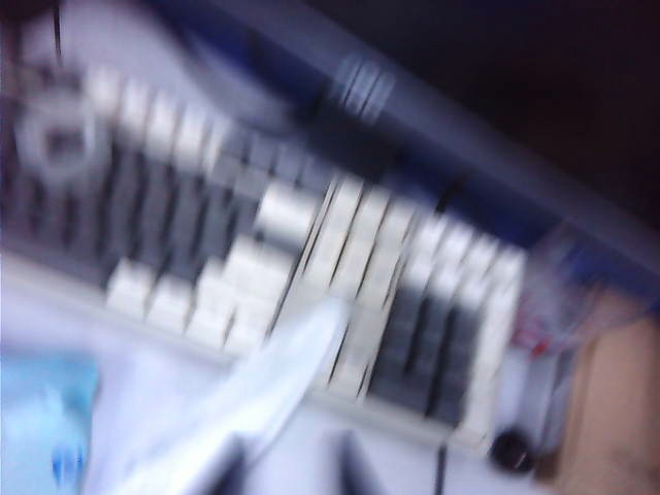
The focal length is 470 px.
How much left-right adjustment before the fingers are lined up with the sky blue wet wipes packet?
Looks like 0.128 metres to the left.
Please find the distance between the keyboard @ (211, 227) and the gripper's fingertips.
0.211 metres from the fingertips.
